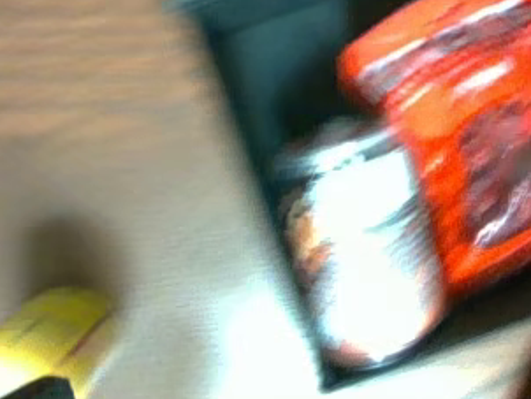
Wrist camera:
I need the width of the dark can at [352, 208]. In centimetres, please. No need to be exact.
7 cm
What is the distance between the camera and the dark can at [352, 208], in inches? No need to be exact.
10 in
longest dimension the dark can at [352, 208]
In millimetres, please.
111 mm
